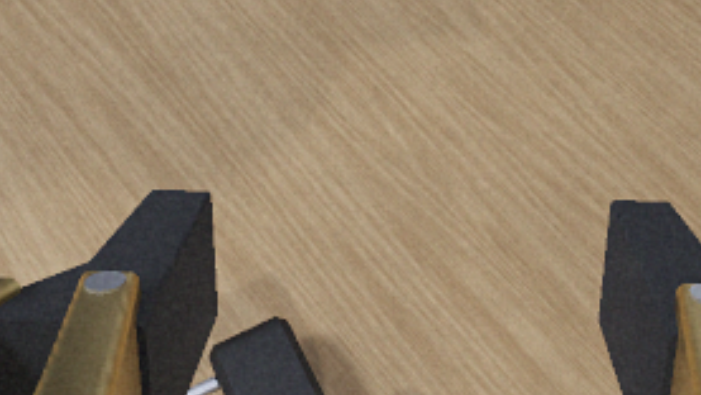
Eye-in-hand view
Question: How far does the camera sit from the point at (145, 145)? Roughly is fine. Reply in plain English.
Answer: The point at (145, 145) sits 34 centimeters from the camera.

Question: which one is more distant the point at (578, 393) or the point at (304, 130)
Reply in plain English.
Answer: Of the point at (578, 393) and the point at (304, 130), the more distant from the viewpoint is the point at (304, 130).

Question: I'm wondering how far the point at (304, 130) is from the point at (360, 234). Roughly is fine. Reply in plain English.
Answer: As the crow flies, the point at (360, 234) to the point at (304, 130) is 5 centimeters.

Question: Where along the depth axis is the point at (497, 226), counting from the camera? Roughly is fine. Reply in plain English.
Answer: The z-distance from the camera to the point at (497, 226) is 33 centimeters.

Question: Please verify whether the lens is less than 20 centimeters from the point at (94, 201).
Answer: Nope.

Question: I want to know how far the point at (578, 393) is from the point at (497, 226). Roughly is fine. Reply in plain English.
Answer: The distance from the point at (578, 393) to the point at (497, 226) is 6 centimeters.

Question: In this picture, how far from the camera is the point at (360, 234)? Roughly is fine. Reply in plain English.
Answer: Along the camera's viewing axis, the point at (360, 234) is 32 centimeters out.

